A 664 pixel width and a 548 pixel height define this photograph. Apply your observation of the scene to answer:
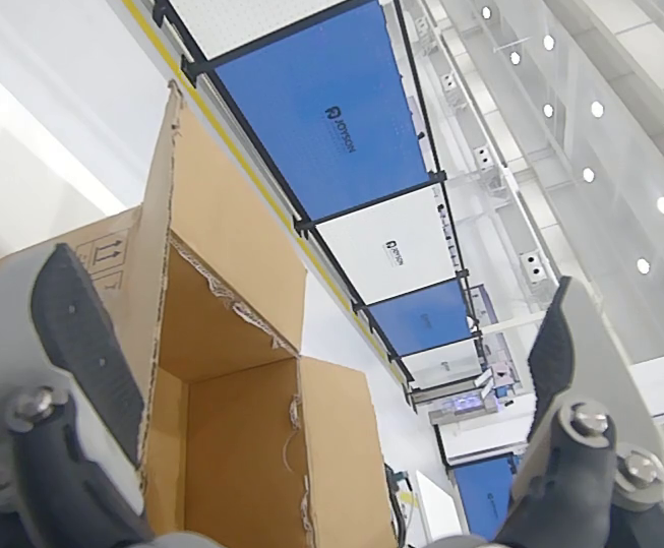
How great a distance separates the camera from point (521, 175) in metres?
6.83

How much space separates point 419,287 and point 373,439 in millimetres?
3751

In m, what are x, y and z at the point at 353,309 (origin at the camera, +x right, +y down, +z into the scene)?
(0.200, 0.323, 4.471)

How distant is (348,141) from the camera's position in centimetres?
297.8

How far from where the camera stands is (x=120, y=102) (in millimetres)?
1785

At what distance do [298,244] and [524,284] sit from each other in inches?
156.94

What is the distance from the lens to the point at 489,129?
21.761 feet

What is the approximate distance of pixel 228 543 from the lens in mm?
512

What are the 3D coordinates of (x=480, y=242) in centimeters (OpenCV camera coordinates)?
(198.4, -42.4, 653.3)

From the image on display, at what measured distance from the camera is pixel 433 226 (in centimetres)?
367.7

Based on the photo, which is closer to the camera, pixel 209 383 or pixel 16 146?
pixel 16 146

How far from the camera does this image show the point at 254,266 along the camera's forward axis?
520 millimetres

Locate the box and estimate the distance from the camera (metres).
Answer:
(237, 381), 0.603 metres

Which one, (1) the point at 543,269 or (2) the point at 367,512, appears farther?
(1) the point at 543,269

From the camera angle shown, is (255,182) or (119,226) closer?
(119,226)

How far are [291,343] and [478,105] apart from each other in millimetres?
6939

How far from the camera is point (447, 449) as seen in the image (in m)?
6.32

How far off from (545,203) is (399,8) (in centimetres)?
511.1
